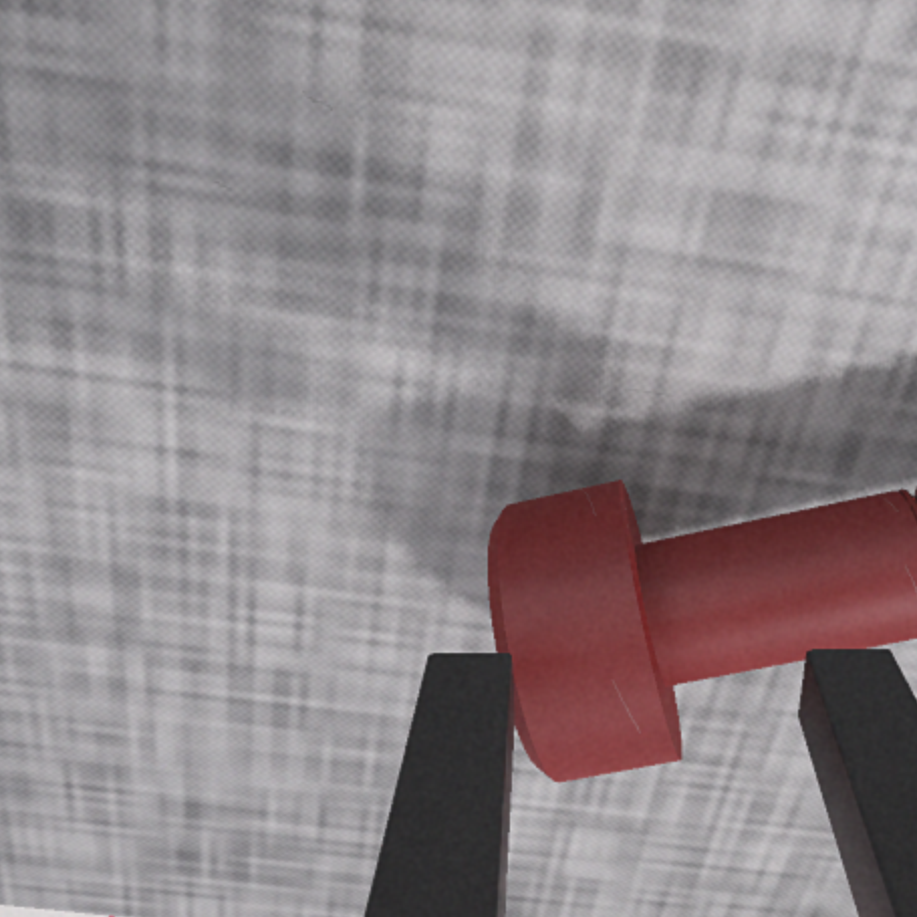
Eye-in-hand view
Does the bolt lie left or right of the jaws?

right

Tell me the along-axis distance from the gripper's tips to the bolt. Use cm. Write numbers in words.

two centimetres

Which is nearer to the fingers' tips: the spot at (x=801, y=170) or the spot at (x=490, y=575)?

the spot at (x=490, y=575)

Distance from the end of the fingers to the spot at (x=134, y=803), please. Use cm. Write numbers in words.

twelve centimetres

